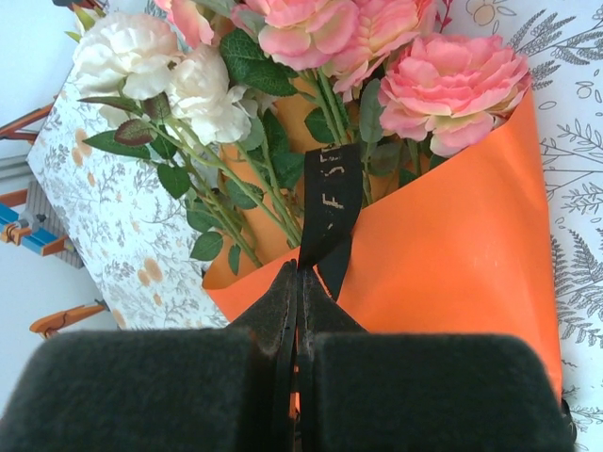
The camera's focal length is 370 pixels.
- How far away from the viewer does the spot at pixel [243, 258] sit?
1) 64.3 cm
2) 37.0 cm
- 2
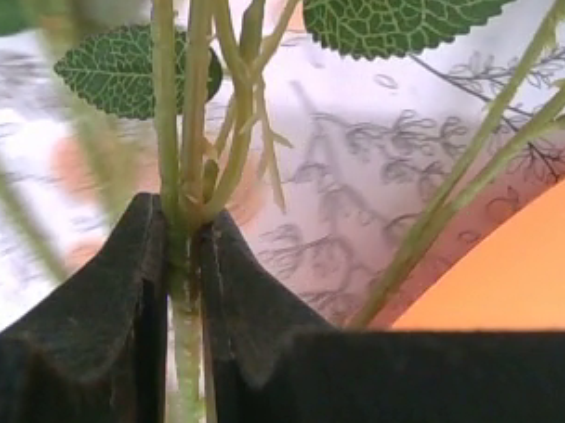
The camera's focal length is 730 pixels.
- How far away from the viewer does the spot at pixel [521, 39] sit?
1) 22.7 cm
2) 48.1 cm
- 1
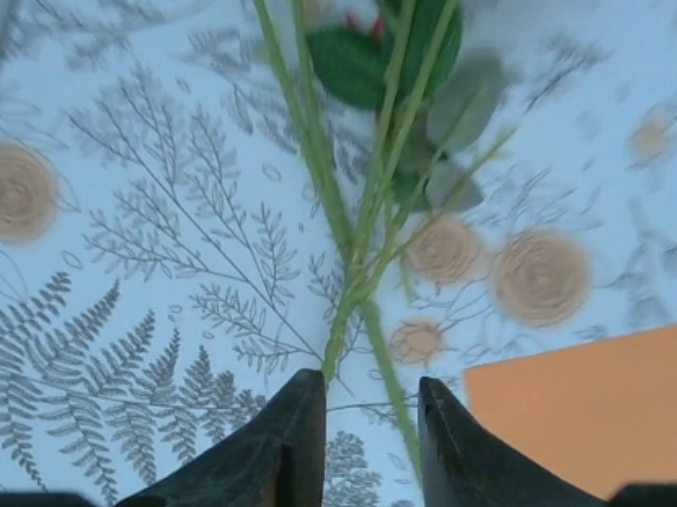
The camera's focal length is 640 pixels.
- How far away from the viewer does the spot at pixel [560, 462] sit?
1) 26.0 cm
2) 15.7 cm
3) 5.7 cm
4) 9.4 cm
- 1
